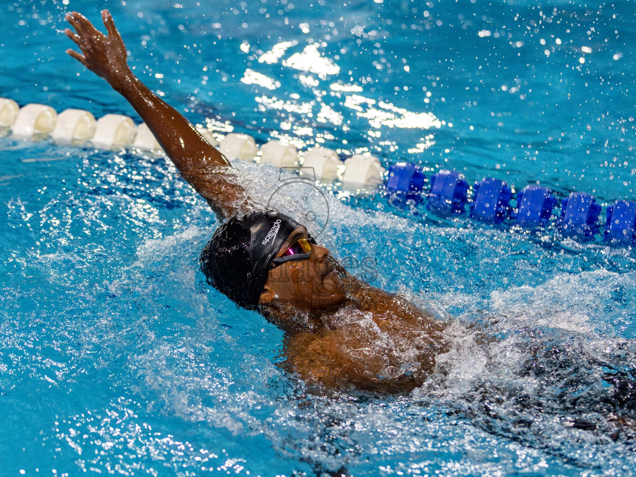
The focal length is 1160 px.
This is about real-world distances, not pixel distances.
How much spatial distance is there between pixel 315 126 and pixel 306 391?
231 inches

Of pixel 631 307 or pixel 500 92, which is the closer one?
pixel 631 307

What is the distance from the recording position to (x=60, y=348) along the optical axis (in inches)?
198

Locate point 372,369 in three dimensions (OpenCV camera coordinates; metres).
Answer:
(0.21, 0.51, 4.47)

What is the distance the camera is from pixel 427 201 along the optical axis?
8102 mm

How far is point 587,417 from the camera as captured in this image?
4065 mm

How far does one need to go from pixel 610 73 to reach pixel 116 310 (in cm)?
643

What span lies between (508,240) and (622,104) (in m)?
3.27

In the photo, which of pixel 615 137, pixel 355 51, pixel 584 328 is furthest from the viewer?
pixel 355 51

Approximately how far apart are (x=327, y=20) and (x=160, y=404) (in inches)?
333

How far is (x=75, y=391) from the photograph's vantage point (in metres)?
4.73

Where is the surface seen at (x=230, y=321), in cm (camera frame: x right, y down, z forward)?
(-42, 40, 553)

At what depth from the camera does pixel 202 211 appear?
7.37 meters

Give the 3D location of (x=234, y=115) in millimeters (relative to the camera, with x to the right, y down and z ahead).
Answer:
(-737, -1078, 10157)

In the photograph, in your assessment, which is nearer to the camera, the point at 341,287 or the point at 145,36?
the point at 341,287

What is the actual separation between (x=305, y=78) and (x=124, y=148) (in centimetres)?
263

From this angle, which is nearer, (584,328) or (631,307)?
(584,328)

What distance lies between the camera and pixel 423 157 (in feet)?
30.2

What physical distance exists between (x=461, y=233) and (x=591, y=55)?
4191 millimetres

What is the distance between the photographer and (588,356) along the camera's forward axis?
448cm

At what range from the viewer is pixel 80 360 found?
4.95 m

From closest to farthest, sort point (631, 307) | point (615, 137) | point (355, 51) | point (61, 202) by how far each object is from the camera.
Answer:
point (631, 307), point (61, 202), point (615, 137), point (355, 51)

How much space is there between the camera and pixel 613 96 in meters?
10.1
